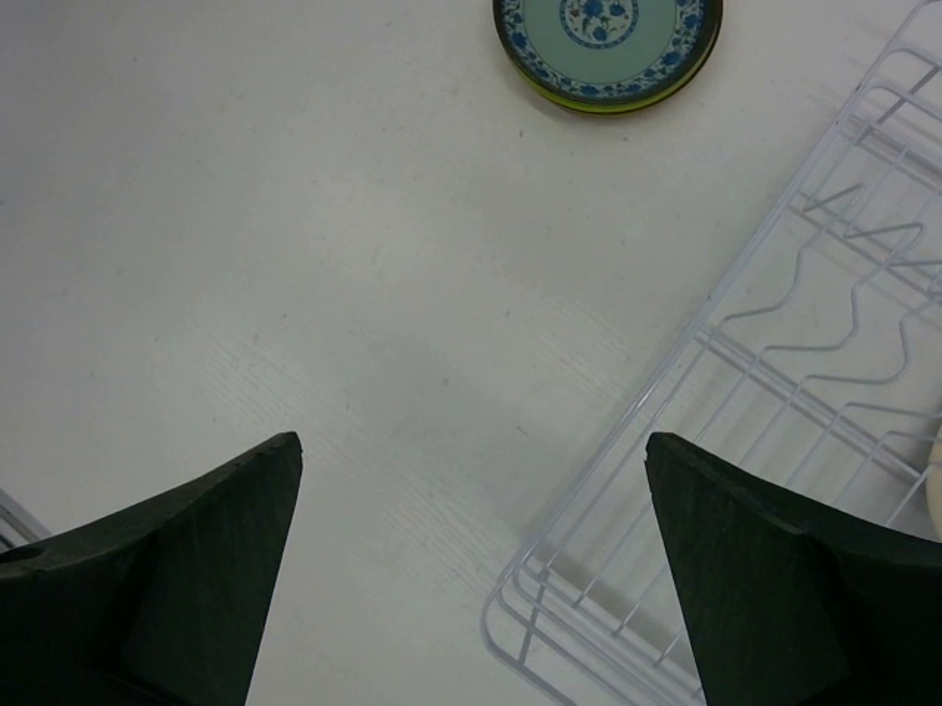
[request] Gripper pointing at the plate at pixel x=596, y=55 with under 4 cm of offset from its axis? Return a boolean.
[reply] false
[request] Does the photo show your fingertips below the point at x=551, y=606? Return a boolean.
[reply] false
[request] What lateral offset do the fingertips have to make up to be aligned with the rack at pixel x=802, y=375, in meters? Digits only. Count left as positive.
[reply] -0.217
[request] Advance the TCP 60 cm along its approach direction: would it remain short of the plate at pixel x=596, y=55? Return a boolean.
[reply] false
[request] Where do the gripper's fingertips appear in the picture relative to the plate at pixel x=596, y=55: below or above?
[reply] below
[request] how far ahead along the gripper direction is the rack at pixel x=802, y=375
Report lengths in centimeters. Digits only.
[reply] 16.0
